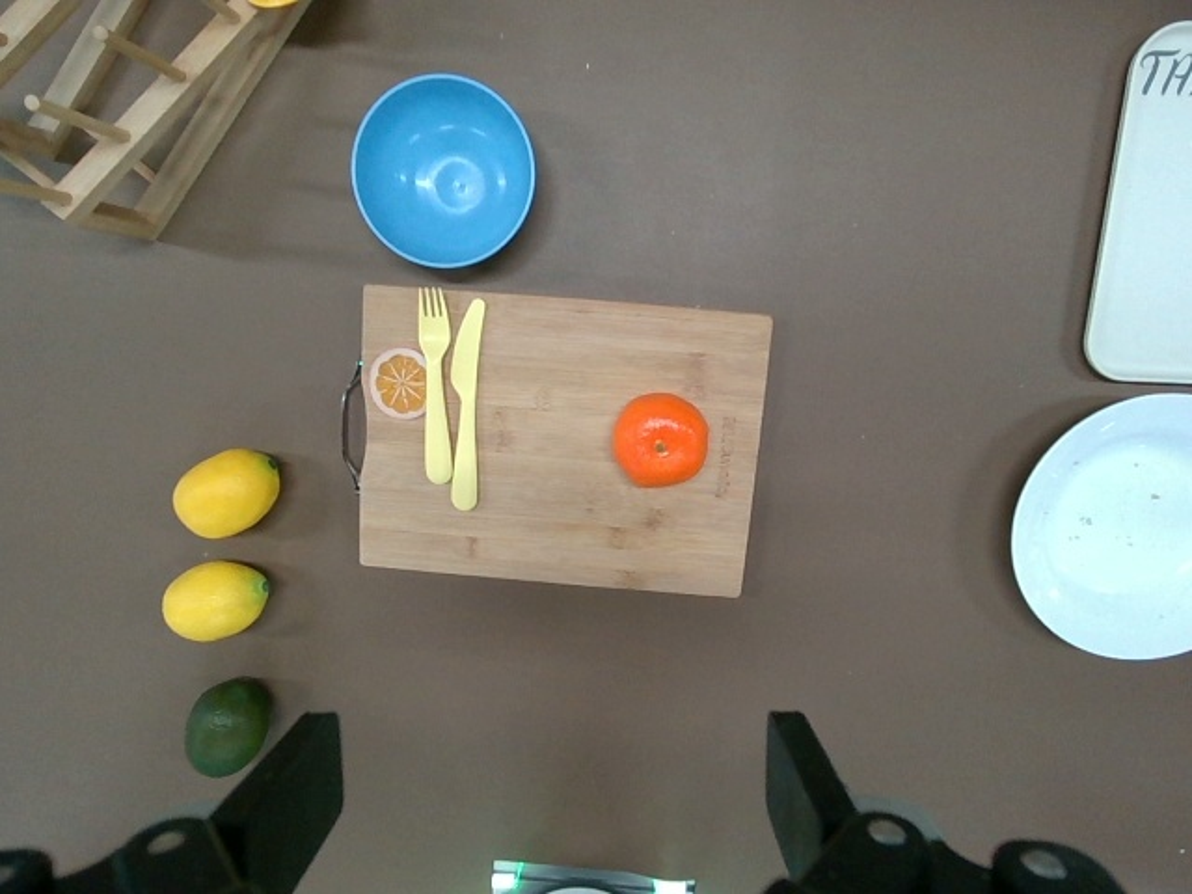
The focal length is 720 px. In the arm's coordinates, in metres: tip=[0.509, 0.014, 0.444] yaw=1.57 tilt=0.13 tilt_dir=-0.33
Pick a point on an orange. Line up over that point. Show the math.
Orange: at (660, 433)
Where the gripper would land: (612, 417)
Error right in the image ~ 0.036 m
Error up in the image ~ -0.002 m
Image right, in the arm's axes = (cos(yaw), sin(yaw)) = (cos(1.57), sin(1.57)) = (0.001, 1.000)
Image up, in the arm's axes = (-sin(yaw), cos(yaw)) = (-1.000, 0.001)
Move = error right * image right + error up * image up = 0.036 * (0.001, 1.000) + (-0.002) * (-1.000, 0.001) = (0.002, 0.036) m
New position = tip + move = (0.509, 0.014) + (0.002, 0.036) = (0.511, 0.050) m
Distance to move = sqrt(0.002**2 + 0.036**2) = 0.036 m
Already lined up (within 0.02 m)? 0.036 >= 0.02, so no
